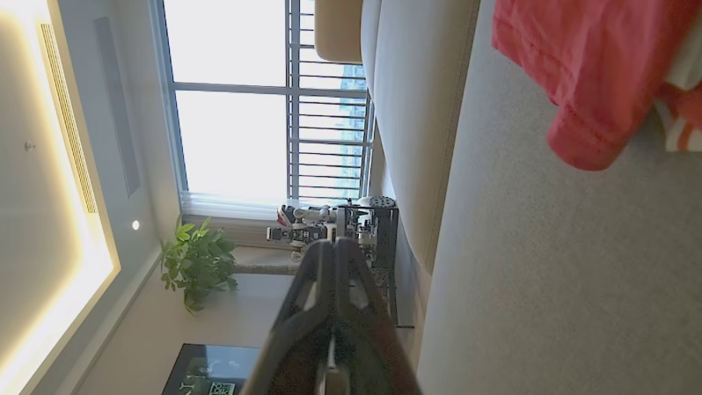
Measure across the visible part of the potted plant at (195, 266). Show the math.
True size ≈ 65.5 cm
Opposite edges: (172, 290), (225, 238)
Apparent size = sqrt((225 - 172)^2 + (290 - 238)^2) = 74 px
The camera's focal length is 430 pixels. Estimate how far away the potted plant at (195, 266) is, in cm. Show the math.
Distance = focal length * true size / apparent size = 430 * 65.5 / 74 = 380.6 cm
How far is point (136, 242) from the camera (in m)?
4.189
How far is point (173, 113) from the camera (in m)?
4.205
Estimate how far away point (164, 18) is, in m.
3.834
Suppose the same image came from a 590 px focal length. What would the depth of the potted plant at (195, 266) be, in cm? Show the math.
Distance = focal length * true size / apparent size = 590 * 65.5 / 74 = 522.2 cm
